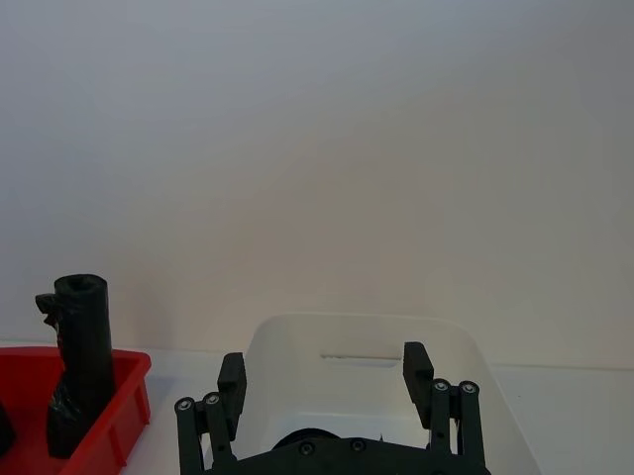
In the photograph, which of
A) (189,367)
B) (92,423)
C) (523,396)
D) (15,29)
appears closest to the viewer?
(92,423)

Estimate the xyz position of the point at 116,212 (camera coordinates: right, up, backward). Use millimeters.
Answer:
(-222, 29, -434)

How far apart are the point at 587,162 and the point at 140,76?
1.443 ft

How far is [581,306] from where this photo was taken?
16.88 inches

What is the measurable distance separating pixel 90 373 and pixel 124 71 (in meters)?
0.281

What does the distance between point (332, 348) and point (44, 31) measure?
0.409 metres

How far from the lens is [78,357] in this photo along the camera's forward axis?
12.70 inches

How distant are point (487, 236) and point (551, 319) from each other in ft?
0.431

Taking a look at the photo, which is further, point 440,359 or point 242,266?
point 242,266

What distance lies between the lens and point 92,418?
13.35 inches

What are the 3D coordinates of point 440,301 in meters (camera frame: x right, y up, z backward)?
(0.142, -0.072, -0.442)

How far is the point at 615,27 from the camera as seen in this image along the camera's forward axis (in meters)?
0.328

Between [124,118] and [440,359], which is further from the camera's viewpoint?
[124,118]

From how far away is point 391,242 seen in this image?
420 millimetres

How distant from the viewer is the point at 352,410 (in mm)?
390

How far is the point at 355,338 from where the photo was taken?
36.9 cm

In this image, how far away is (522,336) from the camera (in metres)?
0.450

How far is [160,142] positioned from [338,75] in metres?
0.191

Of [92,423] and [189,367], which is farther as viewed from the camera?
[189,367]

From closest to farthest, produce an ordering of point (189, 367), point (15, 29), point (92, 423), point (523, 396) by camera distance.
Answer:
point (92, 423) → point (15, 29) → point (523, 396) → point (189, 367)

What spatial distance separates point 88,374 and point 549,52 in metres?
0.487

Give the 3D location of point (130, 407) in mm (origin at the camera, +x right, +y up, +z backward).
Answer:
(-172, -157, -358)

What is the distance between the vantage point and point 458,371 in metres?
0.339
